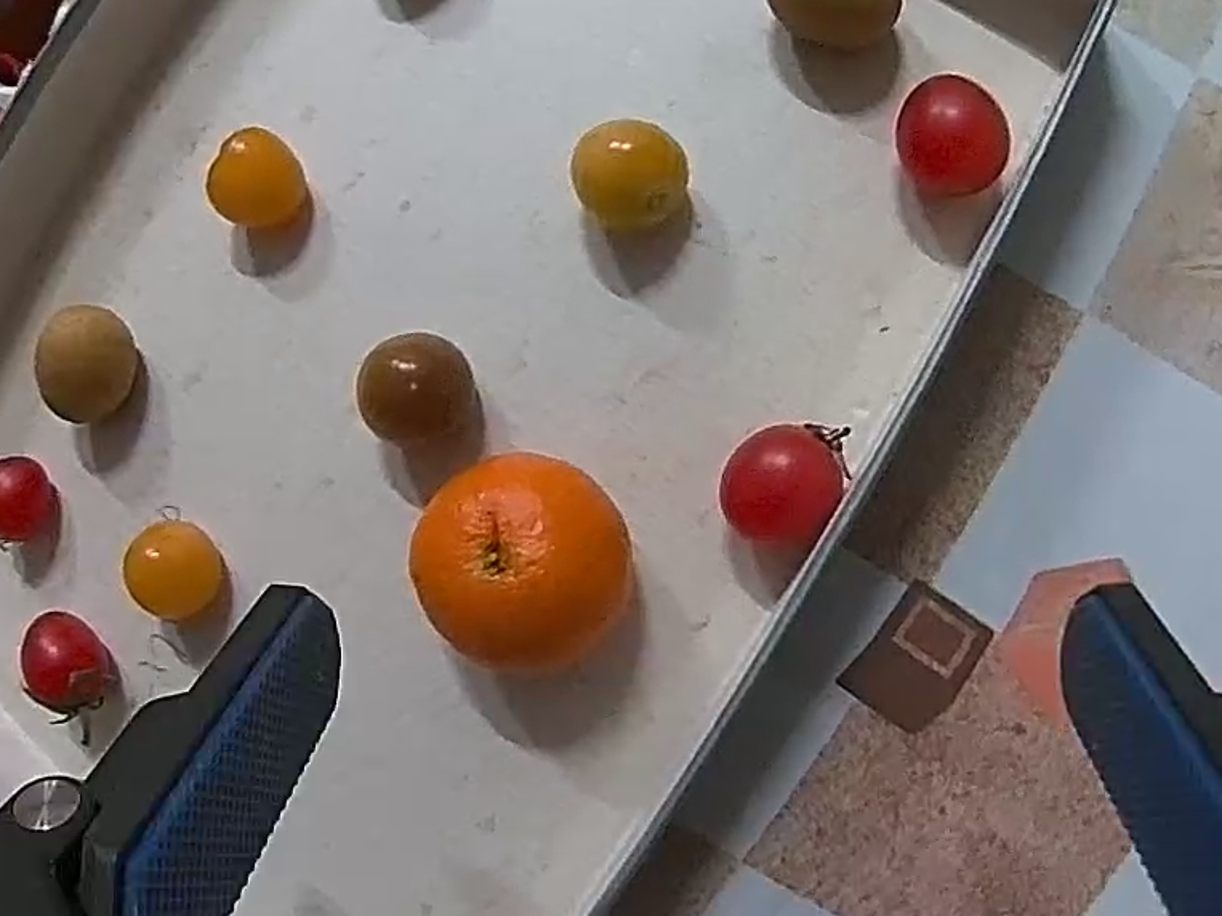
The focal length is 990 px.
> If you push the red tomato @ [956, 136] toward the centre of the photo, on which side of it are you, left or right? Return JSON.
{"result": "right"}
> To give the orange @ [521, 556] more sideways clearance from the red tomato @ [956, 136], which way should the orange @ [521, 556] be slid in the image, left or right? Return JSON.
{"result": "left"}
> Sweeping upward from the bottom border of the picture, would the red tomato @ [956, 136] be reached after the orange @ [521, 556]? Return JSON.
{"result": "yes"}
